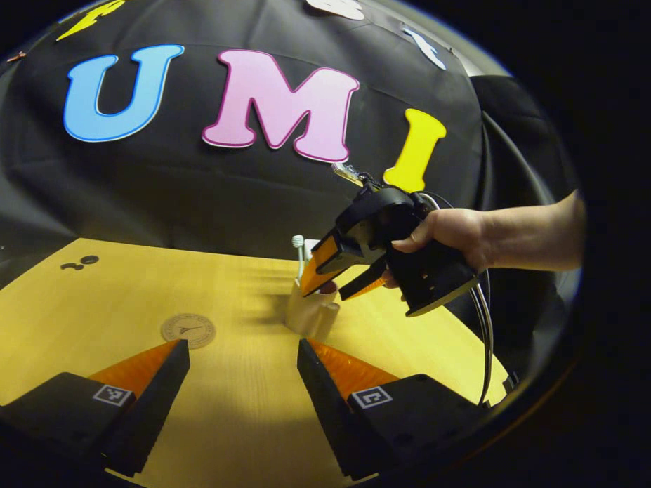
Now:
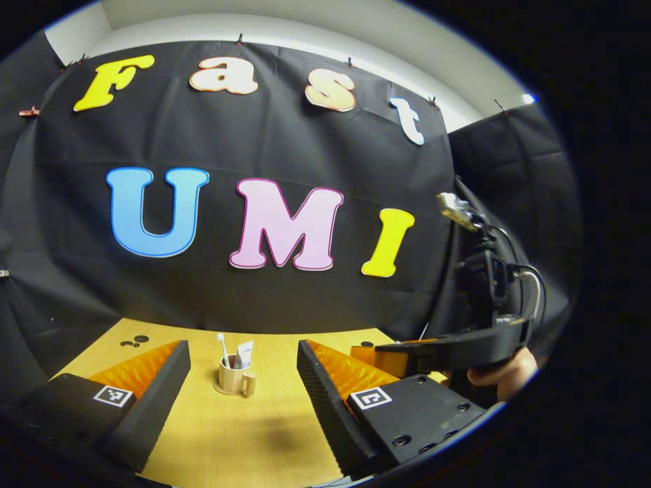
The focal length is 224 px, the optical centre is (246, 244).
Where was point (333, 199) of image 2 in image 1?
[346, 82]
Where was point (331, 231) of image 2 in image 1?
[344, 116]
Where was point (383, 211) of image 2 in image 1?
[410, 110]
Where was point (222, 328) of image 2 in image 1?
[197, 246]
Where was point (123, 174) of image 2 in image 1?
[87, 65]
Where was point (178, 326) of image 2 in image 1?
[142, 245]
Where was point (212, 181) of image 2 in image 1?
[187, 52]
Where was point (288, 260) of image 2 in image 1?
[286, 141]
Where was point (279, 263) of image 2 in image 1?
[274, 144]
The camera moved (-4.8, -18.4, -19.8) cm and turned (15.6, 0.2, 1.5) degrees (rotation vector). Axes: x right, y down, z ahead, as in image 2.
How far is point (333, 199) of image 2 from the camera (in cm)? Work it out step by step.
Same point in image 1: (346, 82)
Lens distortion: too large to triangulate
Estimated depth ≈ 69.9 cm
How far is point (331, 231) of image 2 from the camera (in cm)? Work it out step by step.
Same point in image 1: (344, 116)
Lens distortion: too large to triangulate
Estimated depth ≈ 72.1 cm
